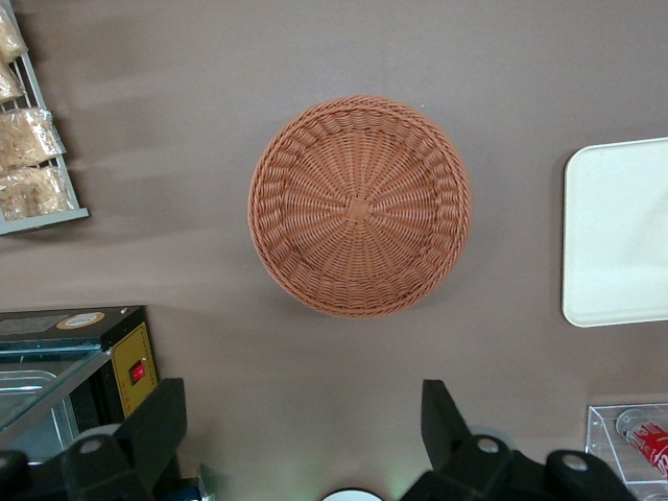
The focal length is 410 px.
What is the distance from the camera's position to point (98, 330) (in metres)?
0.54

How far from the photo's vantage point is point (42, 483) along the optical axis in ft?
0.32

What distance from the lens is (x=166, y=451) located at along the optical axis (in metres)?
0.13

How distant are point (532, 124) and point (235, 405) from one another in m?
0.62

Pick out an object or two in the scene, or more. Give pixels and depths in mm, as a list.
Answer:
- tray [616, 235]: 577 mm
- red switch [137, 371]: 593 mm
- basket [360, 206]: 570 mm

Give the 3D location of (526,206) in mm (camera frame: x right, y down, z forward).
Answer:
(271, -71, 575)

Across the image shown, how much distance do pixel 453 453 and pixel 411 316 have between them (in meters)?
0.52

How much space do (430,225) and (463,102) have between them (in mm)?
172

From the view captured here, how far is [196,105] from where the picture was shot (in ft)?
1.85

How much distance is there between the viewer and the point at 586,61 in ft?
1.73

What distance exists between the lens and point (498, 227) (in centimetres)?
58.4

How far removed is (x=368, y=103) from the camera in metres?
0.50

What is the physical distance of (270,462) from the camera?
0.70 m

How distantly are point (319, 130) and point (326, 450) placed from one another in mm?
519

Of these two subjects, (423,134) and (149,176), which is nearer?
(423,134)

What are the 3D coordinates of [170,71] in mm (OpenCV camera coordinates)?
(-229, -254, 553)

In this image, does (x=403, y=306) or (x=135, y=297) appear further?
(x=135, y=297)
